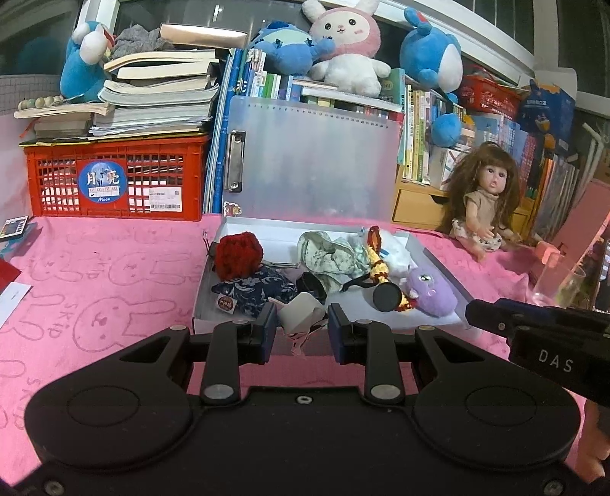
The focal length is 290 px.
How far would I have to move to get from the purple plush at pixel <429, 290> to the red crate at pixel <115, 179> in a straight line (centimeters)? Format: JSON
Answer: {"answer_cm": 50.6}
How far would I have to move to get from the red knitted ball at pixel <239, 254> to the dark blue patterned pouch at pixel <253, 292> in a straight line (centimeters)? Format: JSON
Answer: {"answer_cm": 5.0}
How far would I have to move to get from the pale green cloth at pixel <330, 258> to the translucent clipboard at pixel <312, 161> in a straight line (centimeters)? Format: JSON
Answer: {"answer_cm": 21.8}
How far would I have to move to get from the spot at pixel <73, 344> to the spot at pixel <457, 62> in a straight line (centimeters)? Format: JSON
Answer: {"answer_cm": 84.7}
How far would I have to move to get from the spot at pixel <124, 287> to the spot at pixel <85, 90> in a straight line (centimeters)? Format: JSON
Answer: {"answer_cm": 39.6}
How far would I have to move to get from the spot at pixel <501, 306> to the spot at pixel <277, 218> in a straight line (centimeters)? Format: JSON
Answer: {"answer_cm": 38.6}
